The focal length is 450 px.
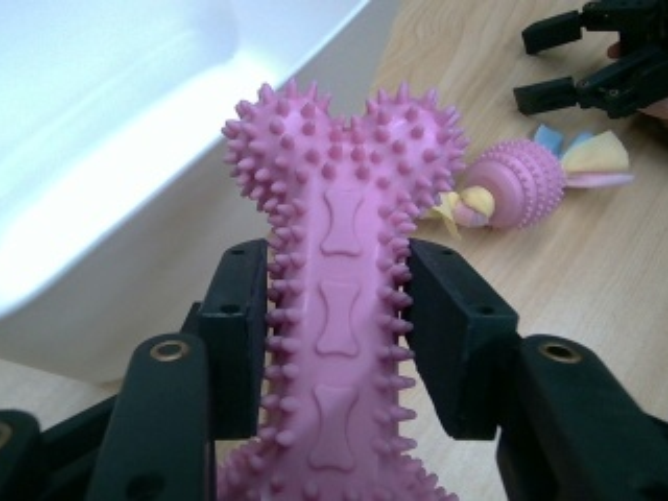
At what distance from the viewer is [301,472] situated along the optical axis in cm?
7.2

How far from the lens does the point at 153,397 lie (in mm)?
56

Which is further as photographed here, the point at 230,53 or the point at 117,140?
the point at 230,53

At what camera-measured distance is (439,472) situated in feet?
0.831

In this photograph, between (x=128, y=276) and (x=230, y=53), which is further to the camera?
(x=230, y=53)

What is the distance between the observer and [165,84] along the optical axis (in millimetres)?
316

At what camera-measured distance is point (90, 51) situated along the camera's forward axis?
0.283 metres

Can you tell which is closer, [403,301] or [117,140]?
[403,301]

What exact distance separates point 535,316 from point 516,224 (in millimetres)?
61

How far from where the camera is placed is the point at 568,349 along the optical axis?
7.2 centimetres

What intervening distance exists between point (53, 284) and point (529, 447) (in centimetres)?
11.4

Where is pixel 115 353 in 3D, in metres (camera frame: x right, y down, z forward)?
(-0.099, 0.047, 0.198)

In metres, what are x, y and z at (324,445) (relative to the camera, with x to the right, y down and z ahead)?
(-0.002, 0.032, 0.074)

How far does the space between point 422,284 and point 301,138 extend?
0.038m

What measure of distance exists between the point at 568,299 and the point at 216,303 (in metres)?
0.292

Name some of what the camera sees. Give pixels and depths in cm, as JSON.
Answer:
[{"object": "white bin", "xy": [59, 157], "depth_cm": 27.9}, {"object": "pink spiked bone toy", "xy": [341, 241], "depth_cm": 8.7}]

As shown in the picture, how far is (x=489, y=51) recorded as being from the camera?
38.9cm

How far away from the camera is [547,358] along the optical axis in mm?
70
